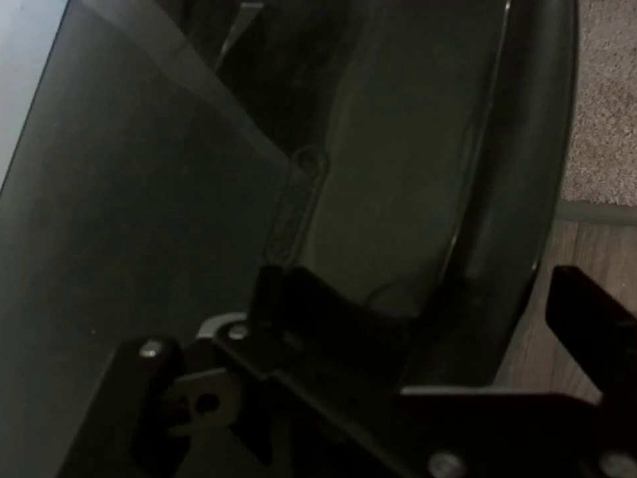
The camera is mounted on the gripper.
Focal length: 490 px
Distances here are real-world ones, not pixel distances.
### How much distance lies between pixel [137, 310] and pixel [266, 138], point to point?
~8.4 cm

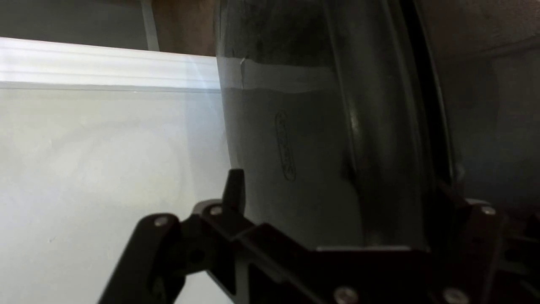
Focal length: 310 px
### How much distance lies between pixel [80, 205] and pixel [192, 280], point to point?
~16.3 cm

